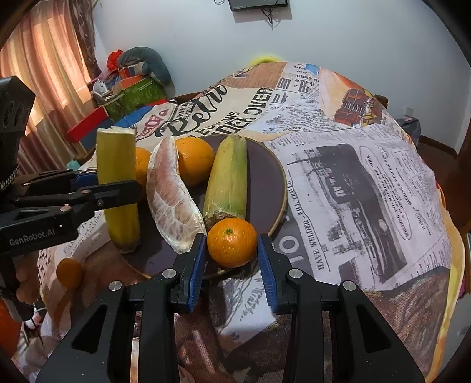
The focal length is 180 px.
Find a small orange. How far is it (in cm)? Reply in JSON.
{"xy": [231, 239], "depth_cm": 11.0}
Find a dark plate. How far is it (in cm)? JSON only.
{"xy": [154, 255], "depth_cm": 14.8}
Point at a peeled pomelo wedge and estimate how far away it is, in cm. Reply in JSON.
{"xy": [179, 221], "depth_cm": 13.7}
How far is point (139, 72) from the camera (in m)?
1.174
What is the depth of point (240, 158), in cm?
17.0
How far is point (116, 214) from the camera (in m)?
0.132
